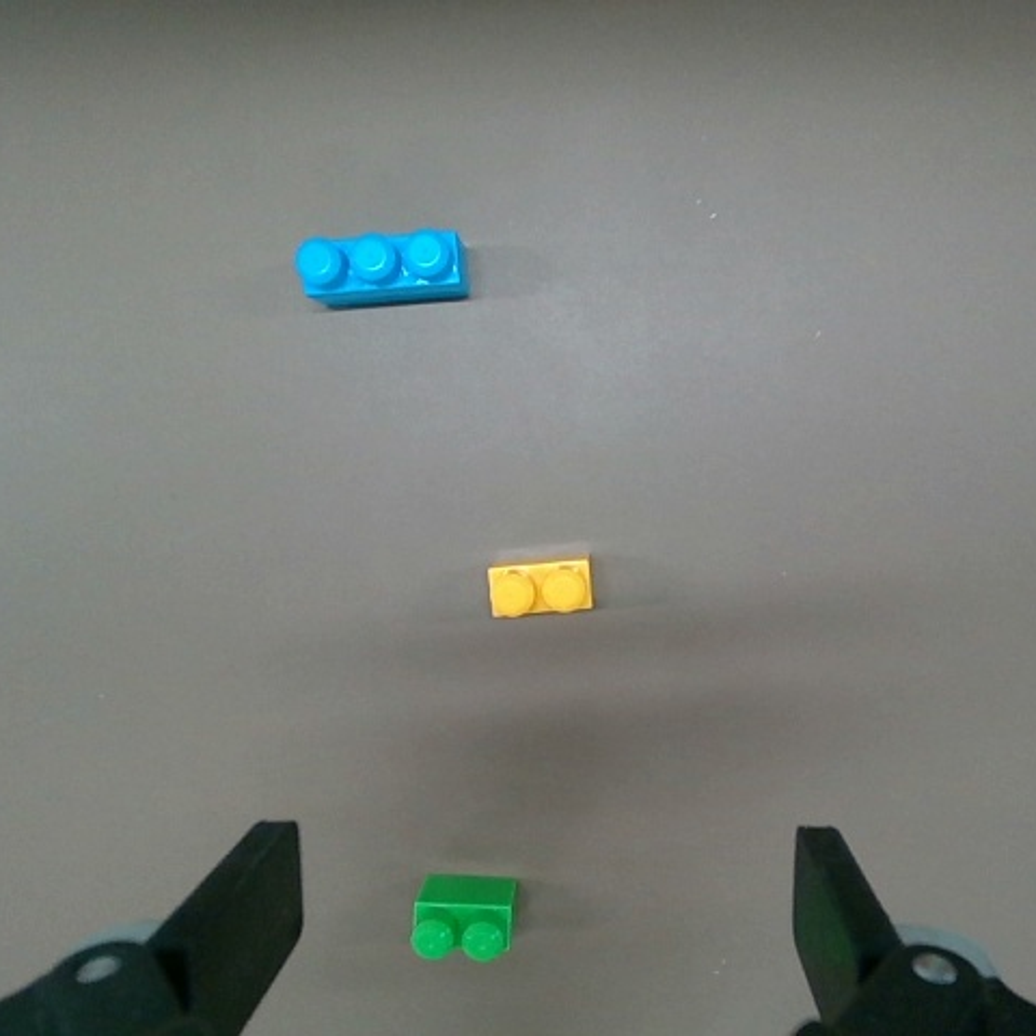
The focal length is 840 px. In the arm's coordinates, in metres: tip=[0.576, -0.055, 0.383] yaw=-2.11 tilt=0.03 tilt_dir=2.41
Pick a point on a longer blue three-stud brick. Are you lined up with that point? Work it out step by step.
Longer blue three-stud brick: at (374, 268)
Going straight down, the gripper lands at: (592, 553)
Error right in the image: about -0.122 m
Error up in the image: about 0.177 m
Image right, in the arm's axes = (cos(yaw), sin(yaw)) = (cos(-2.11), sin(-2.11)) = (-0.513, -0.858)
Image up, in the arm's axes = (-sin(yaw), cos(yaw)) = (0.858, -0.513)
Move = error right * image right + error up * image up = -0.122 * (-0.513, -0.858) + 0.177 * (0.858, -0.513) = (0.214, 0.014) m
Target = tip + move = (0.576, -0.055) + (0.214, 0.014) = (0.790, -0.041) m
Distance to move = sqrt(0.214^2 + 0.014^2) = 0.214 m
Lined up (within 0.02 m)? 0.214 >= 0.02, so no
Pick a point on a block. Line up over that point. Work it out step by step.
Block: at (465, 911)
Going straight down, the gripper lands at: (592, 553)
Error right in the image: about -0.087 m
Error up in the image: about -0.225 m
Image right, in the arm's axes = (cos(yaw), sin(yaw)) = (cos(-2.11), sin(-2.11)) = (-0.513, -0.858)
Image up, in the arm's axes = (-sin(yaw), cos(yaw)) = (0.858, -0.513)
Move = error right * image right + error up * image up = -0.087 * (-0.513, -0.858) + (-0.225) * (0.858, -0.513) = (-0.148, 0.190) m
Target = tip + move = (0.576, -0.055) + (-0.148, 0.190) = (0.428, 0.135) m
Distance to move = sqrt((-0.148)^2 + 0.190^2) = 0.241 m
Lined up to begin with (within 0.02 m)? 0.241 >= 0.02, so no
